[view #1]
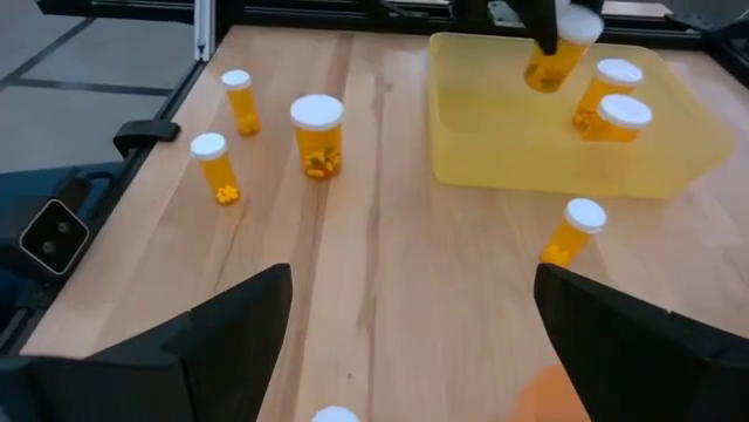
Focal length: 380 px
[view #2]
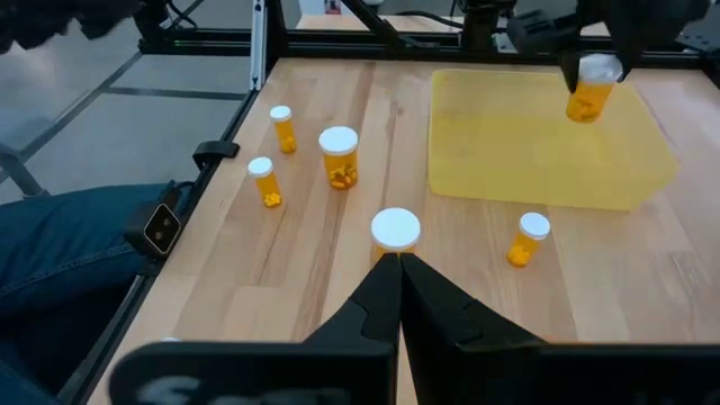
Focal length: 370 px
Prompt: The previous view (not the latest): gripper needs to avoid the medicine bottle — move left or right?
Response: right

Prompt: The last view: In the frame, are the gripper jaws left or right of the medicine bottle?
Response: left

